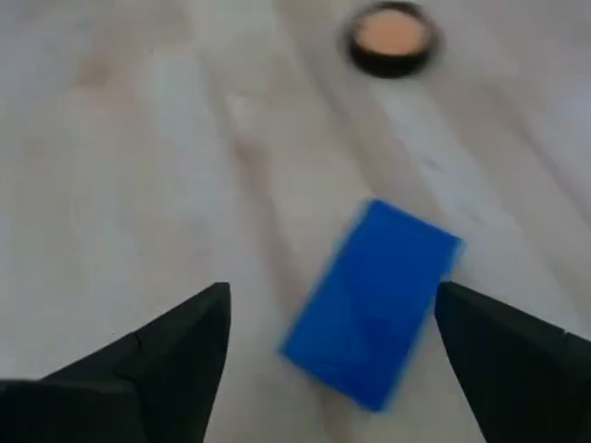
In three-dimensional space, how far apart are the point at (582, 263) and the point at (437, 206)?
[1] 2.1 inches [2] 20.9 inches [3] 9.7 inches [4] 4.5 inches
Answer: [1] 2.1 inches
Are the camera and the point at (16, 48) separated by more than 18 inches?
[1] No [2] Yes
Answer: [1] No
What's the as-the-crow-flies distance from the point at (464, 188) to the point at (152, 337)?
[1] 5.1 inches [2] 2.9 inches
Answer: [1] 5.1 inches
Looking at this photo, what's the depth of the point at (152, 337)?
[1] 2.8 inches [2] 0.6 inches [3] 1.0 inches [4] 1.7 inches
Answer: [1] 2.8 inches
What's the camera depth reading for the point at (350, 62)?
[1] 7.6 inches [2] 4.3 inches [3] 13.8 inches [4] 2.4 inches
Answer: [1] 7.6 inches
